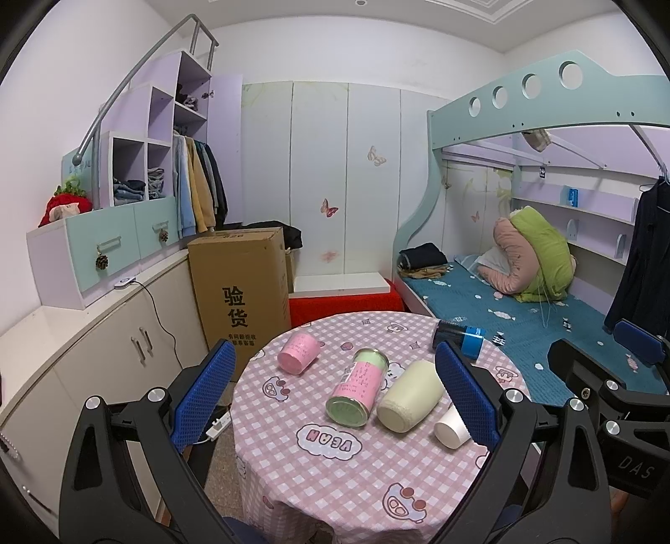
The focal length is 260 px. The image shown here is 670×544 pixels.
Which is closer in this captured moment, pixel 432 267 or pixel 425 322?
pixel 425 322

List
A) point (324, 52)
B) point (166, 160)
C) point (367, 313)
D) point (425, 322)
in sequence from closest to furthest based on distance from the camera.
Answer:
point (425, 322) < point (367, 313) < point (166, 160) < point (324, 52)

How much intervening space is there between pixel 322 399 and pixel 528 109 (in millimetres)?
1258

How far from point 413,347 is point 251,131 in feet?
5.727

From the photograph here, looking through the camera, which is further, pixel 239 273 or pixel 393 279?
pixel 393 279

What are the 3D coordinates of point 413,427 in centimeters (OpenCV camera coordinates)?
(12.1, 24.8, 33.4)

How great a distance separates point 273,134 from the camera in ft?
5.304

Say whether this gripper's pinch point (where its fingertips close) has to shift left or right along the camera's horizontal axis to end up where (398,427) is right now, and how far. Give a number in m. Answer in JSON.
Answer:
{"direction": "right", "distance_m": 0.091}

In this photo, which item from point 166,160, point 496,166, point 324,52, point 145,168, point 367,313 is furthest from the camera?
point 496,166

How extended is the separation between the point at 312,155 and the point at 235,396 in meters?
1.655

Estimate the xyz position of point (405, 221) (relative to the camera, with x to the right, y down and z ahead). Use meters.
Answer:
(0.531, -0.366, 1.903)

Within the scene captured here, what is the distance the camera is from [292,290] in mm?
1617

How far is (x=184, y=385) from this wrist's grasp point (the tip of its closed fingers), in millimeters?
79

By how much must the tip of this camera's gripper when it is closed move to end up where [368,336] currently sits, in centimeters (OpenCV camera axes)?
(7.8, 12.7, 46.9)

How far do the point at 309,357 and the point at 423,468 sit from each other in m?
0.295

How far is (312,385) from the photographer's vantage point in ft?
1.446

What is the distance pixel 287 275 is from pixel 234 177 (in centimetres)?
79.8

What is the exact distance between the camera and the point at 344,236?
6.225 feet

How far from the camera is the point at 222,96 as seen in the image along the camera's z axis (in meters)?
1.400

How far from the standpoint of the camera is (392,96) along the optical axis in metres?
1.598

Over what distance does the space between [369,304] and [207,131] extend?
1.646m

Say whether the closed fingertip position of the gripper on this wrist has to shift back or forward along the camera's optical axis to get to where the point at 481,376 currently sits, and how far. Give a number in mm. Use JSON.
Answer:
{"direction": "back", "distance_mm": 52}

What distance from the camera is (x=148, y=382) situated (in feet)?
2.241

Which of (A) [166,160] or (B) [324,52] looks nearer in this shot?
(A) [166,160]

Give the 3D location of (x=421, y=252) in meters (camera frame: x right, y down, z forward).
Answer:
(0.608, -0.116, 1.758)

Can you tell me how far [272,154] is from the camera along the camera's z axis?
166.1 cm

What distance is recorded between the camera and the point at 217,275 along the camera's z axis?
3.741 ft
